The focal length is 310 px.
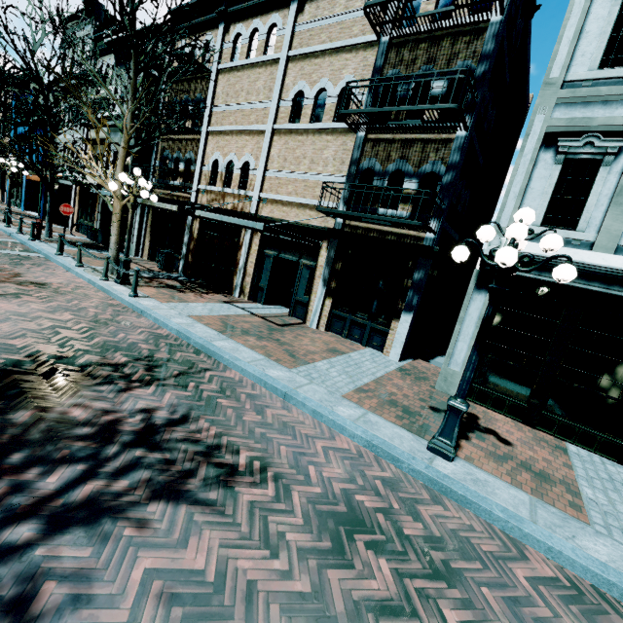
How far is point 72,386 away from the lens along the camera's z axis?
4.38 meters

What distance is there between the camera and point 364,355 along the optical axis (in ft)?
29.3

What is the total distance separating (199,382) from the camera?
5.40m

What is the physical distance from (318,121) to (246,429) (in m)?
10.6

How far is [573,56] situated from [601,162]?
7.33ft

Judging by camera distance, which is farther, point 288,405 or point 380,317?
point 380,317

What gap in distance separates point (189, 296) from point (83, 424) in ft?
25.2

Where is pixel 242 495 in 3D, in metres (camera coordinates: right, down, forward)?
(-0.72, 1.93, 3.26)

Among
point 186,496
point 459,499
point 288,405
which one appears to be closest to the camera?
point 186,496

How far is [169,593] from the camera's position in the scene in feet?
7.40

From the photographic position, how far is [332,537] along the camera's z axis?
3029mm

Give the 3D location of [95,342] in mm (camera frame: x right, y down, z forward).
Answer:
(-4115, 585, 5945)

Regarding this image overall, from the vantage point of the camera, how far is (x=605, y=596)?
123 inches

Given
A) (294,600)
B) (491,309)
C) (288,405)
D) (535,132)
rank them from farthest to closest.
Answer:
(535,132) > (288,405) > (491,309) > (294,600)

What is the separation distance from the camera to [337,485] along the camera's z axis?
12.3ft

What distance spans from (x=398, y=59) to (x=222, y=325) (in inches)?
364

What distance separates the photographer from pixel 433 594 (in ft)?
8.93

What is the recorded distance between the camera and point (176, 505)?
296cm

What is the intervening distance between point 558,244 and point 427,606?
4142 mm

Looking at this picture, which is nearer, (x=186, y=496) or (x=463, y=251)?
(x=186, y=496)

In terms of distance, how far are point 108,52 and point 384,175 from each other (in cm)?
2115

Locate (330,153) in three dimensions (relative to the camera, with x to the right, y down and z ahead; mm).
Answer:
(637, -5312, 10461)

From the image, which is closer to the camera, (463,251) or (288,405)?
(463,251)
